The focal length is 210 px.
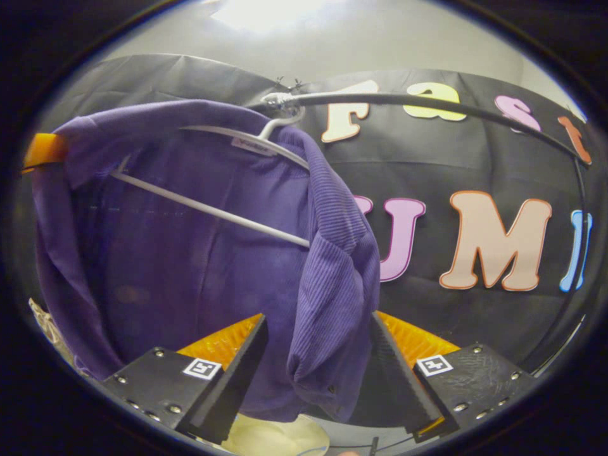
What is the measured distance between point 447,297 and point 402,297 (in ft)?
0.47

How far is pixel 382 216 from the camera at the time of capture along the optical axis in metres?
0.59

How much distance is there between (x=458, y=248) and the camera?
0.43 meters

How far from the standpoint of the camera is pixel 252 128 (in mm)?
191

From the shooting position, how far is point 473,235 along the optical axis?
0.40 meters

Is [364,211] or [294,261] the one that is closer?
[294,261]

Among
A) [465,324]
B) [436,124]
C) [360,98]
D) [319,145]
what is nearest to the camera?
[360,98]

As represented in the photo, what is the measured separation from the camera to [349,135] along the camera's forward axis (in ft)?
2.29

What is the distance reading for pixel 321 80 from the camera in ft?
2.92

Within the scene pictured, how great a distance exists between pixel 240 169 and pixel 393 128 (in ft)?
2.09

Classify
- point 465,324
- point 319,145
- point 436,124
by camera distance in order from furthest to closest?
point 319,145
point 436,124
point 465,324

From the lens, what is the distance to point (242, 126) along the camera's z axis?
0.603ft

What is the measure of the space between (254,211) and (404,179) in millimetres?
522

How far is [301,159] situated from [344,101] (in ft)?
0.35

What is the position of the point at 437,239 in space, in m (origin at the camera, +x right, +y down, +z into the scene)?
(0.374, 0.033, 0.479)

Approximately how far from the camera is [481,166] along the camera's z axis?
0.39m

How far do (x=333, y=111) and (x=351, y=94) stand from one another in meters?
0.72

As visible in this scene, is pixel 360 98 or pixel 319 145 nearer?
pixel 360 98

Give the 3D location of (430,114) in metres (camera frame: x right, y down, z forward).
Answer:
(0.438, -0.465, 0.507)

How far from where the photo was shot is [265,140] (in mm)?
188

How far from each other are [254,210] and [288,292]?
0.10 meters

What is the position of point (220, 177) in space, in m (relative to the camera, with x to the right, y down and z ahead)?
(-0.086, -0.060, 0.190)

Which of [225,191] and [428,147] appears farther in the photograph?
[428,147]
